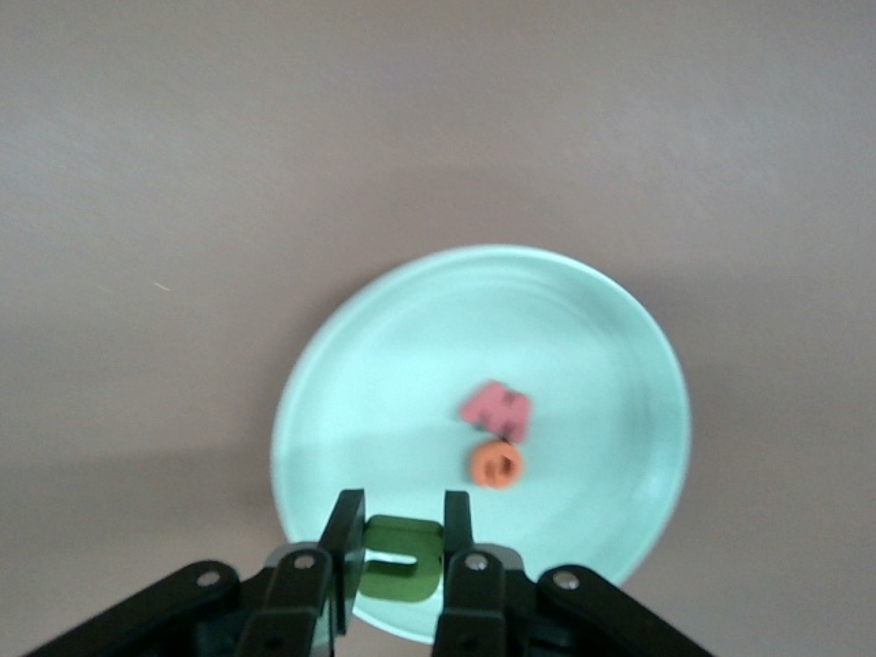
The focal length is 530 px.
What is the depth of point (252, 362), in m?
0.25
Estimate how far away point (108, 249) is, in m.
0.23
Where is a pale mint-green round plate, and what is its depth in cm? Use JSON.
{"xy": [524, 318], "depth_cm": 25.6}
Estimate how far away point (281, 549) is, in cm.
12.9
